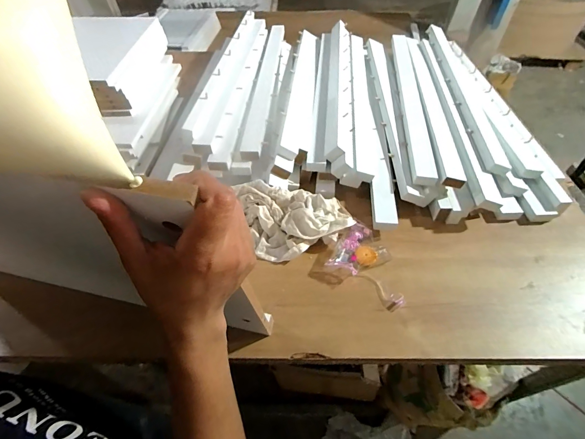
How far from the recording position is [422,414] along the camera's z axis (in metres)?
0.998

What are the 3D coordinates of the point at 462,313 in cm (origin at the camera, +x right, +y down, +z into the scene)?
(30.8, 17.0, 55.5)

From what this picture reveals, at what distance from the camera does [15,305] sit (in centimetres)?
58.5

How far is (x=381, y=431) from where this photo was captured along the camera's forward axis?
111.3cm

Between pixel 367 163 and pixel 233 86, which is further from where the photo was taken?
pixel 233 86

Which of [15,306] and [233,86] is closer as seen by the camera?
[15,306]

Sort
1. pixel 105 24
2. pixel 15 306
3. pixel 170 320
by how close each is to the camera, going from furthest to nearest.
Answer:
pixel 105 24 > pixel 15 306 > pixel 170 320

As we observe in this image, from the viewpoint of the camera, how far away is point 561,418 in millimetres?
1220

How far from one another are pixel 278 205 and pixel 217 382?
0.459 metres

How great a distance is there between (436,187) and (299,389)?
0.912 meters

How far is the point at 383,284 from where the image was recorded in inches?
23.32

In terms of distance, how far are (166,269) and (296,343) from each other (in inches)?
14.96

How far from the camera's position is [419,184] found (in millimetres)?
681

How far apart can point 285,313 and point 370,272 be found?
188 mm

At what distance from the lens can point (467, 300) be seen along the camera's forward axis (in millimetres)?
573

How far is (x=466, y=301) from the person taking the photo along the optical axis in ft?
1.871

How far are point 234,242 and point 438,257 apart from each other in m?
0.544

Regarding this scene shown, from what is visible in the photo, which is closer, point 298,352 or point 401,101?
point 298,352

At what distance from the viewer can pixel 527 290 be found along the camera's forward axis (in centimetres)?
57.6

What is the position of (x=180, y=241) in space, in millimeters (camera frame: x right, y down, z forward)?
(-71, 14, 195)

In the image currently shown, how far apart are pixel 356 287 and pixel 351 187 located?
0.819ft

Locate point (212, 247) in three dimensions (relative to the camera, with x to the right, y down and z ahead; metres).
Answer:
(-0.050, 0.017, 0.190)

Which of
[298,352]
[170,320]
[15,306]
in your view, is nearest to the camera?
[170,320]
